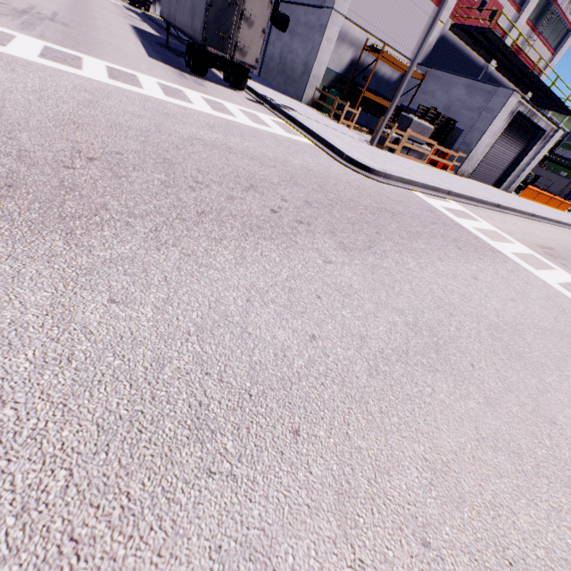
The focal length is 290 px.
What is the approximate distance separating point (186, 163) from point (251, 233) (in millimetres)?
2170

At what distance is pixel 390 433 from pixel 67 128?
5880 mm

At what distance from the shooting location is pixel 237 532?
1481 mm

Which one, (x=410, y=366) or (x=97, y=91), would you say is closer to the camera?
(x=410, y=366)

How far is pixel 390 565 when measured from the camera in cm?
160

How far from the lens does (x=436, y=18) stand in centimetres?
1161

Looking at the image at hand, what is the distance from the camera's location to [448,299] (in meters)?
4.53

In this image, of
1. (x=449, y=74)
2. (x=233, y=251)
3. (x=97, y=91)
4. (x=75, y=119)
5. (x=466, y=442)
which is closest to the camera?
(x=466, y=442)

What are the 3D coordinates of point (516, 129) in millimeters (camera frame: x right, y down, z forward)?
(15475, -10446, 19156)

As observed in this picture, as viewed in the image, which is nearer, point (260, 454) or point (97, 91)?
point (260, 454)

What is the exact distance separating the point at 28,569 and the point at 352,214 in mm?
6103

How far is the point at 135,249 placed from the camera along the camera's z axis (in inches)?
112

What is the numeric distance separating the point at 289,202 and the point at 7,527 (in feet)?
16.4

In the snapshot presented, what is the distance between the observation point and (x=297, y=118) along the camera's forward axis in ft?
41.1

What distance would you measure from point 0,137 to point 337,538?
5368 millimetres

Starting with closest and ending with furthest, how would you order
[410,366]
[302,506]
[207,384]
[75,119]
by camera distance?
[302,506], [207,384], [410,366], [75,119]

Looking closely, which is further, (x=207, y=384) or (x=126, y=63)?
(x=126, y=63)

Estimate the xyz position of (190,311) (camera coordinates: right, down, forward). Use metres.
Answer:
(-0.83, 0.23, 2.49)

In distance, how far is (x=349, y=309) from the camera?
11.0ft

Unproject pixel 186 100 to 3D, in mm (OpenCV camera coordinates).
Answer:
(-3057, -5689, 8773)

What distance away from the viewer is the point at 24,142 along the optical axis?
12.0 ft

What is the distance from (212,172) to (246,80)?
12619mm

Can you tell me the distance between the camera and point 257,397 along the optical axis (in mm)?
2096
